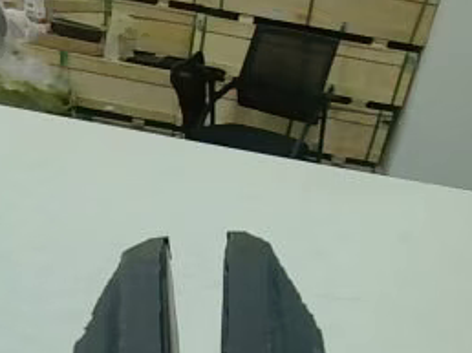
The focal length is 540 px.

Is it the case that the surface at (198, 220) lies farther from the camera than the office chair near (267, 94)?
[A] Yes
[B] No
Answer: B
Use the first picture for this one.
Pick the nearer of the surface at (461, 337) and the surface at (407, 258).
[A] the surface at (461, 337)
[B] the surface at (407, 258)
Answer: A
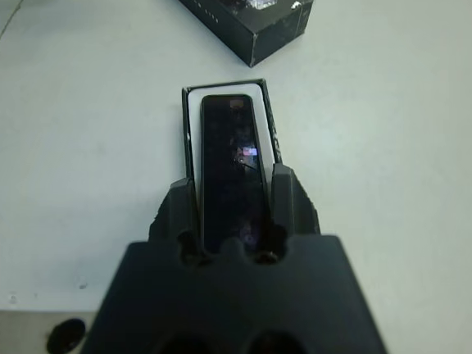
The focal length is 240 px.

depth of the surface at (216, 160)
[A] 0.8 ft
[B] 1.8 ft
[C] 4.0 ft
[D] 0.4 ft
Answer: D
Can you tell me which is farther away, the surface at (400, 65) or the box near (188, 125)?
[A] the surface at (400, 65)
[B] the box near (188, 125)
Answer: A
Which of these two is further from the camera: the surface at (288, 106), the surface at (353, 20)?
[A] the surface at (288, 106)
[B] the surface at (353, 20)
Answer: B
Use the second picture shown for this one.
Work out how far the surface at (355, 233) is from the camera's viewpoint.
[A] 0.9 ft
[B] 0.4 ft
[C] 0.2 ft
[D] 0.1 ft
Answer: B
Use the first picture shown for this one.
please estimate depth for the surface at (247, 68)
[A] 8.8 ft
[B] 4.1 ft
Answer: A
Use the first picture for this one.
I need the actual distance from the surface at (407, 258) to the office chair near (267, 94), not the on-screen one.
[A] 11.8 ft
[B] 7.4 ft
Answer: B
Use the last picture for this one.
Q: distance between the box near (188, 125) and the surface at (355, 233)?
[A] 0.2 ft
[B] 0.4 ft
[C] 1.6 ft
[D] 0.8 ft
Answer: B
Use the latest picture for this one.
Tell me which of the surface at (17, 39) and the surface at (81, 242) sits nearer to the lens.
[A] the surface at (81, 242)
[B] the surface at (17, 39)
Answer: A
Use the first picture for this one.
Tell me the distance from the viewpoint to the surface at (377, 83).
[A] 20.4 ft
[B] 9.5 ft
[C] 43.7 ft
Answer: B
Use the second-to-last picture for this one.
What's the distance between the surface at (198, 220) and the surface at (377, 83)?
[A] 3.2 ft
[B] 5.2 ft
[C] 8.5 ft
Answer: C
